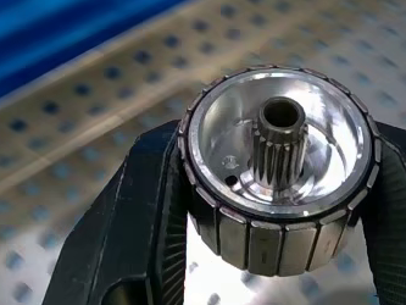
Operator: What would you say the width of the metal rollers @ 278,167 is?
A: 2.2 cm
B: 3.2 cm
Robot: B: 3.2 cm
